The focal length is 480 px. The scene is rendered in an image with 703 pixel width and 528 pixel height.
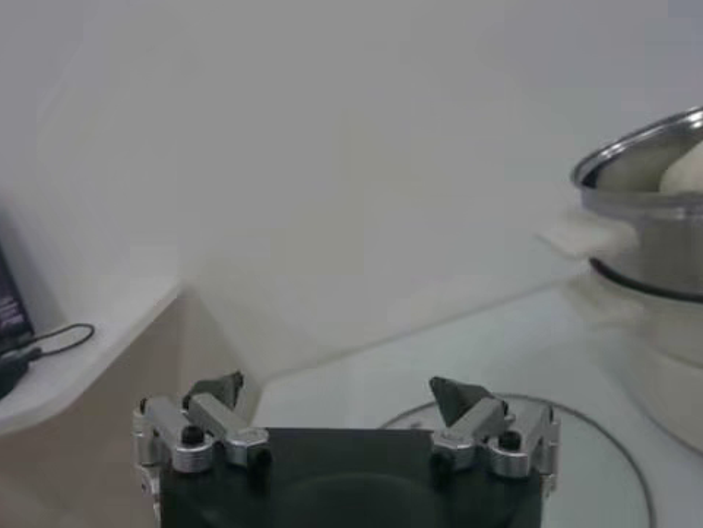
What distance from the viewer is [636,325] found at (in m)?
0.37

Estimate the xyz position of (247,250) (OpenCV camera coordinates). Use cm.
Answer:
(-15.9, -2.0, 72.6)

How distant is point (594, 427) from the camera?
1.459 ft

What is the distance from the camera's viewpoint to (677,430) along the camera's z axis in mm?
392

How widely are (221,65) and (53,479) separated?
798 millimetres

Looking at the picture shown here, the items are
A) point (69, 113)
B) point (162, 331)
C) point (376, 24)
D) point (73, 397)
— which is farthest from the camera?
point (162, 331)

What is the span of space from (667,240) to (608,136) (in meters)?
0.40

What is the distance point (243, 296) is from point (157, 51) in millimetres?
373

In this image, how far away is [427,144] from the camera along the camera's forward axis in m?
0.67

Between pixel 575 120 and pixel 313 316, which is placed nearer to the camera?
pixel 575 120

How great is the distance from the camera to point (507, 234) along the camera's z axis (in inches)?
27.61

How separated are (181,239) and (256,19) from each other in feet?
1.08

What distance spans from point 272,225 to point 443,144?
0.886 feet

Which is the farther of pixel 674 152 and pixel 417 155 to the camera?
pixel 417 155

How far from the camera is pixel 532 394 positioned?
1.698 ft

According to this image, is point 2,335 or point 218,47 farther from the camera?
point 2,335

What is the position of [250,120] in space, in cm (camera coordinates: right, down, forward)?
(-14.3, -20.2, 67.2)

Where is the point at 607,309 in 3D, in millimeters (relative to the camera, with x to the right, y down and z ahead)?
(193, 34, 375)

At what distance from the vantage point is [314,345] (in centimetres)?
76.4

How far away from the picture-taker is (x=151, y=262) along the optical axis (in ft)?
2.42

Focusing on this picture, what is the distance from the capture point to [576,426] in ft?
1.49

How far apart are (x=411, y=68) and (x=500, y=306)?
354mm

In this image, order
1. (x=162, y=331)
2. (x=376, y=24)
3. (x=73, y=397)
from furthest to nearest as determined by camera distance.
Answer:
(x=162, y=331)
(x=376, y=24)
(x=73, y=397)
